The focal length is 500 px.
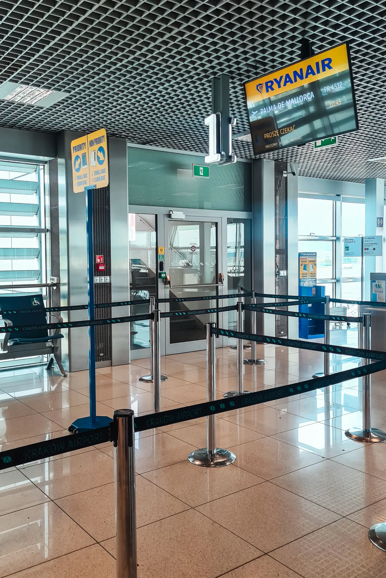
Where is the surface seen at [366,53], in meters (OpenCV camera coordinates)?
(1.45, -1.98, 4.16)

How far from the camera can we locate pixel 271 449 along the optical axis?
144 inches

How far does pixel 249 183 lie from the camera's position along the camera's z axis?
28.5ft

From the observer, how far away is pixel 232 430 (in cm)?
407

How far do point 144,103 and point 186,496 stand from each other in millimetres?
4076

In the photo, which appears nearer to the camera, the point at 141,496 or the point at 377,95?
the point at 141,496

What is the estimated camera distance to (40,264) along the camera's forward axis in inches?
273

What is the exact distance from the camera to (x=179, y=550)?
2.39m

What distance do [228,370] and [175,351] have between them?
4.99 feet

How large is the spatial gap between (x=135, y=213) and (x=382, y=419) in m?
4.39

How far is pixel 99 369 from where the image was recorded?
6.61 meters

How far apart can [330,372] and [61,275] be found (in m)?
3.62

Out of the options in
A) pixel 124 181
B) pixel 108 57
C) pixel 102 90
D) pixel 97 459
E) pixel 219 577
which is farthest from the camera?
pixel 124 181

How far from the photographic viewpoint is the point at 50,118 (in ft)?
19.3

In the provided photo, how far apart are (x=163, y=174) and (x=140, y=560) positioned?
5.97 metres

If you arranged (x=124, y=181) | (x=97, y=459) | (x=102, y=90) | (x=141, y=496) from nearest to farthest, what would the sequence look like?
(x=141, y=496), (x=97, y=459), (x=102, y=90), (x=124, y=181)

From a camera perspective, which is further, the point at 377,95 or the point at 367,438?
the point at 377,95

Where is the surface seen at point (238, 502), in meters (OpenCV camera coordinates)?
(0.26, 1.24, 2.87)

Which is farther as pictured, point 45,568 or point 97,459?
point 97,459

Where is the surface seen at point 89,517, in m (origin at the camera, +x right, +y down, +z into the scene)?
(-0.57, 1.25, 2.72)

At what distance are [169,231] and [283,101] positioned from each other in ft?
12.4

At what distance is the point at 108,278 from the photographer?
22.2ft

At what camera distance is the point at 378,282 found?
22.9ft
